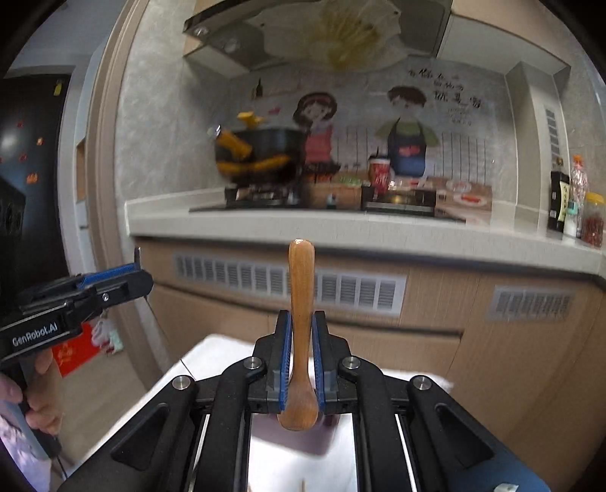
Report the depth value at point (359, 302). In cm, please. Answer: 44.2 cm.
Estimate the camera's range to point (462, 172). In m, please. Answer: 0.737 m.
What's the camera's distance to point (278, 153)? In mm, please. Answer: 612 mm.
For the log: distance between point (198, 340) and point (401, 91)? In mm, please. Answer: 1204 mm.
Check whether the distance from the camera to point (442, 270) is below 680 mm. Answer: Yes.
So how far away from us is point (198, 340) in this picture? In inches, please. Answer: 26.0 in.
